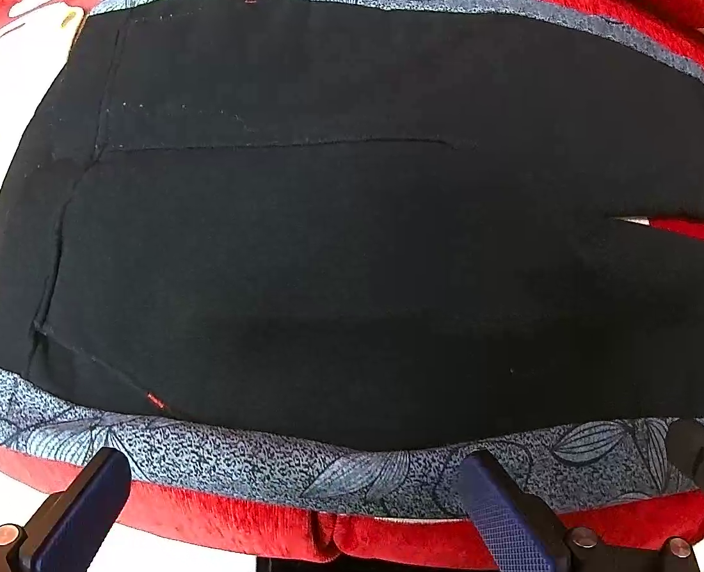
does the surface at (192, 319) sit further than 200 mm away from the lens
no
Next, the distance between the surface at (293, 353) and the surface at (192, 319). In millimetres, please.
45 mm
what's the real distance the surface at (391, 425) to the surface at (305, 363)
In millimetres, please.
40 mm
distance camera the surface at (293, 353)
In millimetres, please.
148 mm
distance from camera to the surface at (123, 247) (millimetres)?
159 mm
